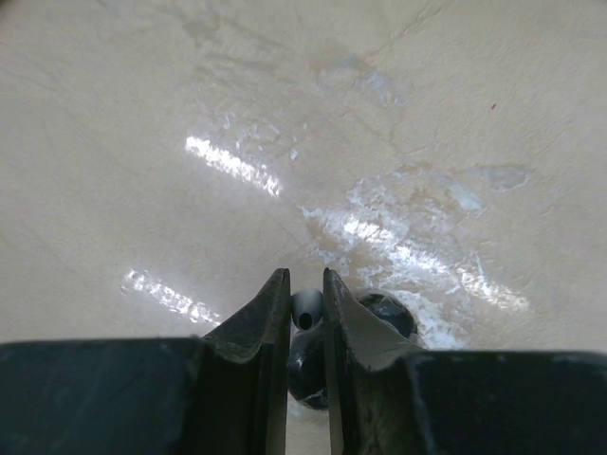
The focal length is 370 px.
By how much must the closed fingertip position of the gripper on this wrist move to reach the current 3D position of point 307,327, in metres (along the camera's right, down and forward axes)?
(0.000, 0.013, -0.028)

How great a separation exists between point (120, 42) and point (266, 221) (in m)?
0.13

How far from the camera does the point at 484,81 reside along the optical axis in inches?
7.60

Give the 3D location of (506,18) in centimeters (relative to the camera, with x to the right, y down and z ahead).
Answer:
(10.3, -11.3, 19.4)

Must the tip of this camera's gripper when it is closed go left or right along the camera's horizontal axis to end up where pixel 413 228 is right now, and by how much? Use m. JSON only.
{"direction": "right", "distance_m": 0.054}

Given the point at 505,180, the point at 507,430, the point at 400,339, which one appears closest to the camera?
the point at 507,430

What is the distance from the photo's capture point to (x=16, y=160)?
206 millimetres

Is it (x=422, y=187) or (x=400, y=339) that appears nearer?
(x=400, y=339)

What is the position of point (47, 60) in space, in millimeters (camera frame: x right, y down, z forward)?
(-149, -98, 209)

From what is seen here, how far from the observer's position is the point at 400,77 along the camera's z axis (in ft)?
0.64

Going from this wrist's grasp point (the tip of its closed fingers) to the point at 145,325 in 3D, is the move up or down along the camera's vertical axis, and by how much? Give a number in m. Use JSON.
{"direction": "down", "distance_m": 0.031}

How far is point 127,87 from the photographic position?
0.672ft

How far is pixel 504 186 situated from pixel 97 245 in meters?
0.22

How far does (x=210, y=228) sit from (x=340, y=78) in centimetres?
10.6

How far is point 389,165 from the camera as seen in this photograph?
19.3 cm

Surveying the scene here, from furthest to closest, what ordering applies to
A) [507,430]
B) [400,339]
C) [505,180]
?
1. [505,180]
2. [400,339]
3. [507,430]

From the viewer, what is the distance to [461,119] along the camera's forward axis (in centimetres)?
19.3

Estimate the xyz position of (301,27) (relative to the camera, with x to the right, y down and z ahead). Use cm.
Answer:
(-0.5, -11.2, 20.1)

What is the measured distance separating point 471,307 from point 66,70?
25.4 cm

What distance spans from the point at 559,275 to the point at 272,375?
17.5cm

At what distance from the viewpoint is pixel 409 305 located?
18.8cm

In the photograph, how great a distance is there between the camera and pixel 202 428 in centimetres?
3.9

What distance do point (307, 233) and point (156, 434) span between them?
0.542 feet

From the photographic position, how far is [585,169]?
187mm

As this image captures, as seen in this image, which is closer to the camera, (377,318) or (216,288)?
(377,318)

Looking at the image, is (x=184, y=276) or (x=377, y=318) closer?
(x=377, y=318)

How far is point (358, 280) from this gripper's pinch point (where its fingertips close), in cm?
4.9
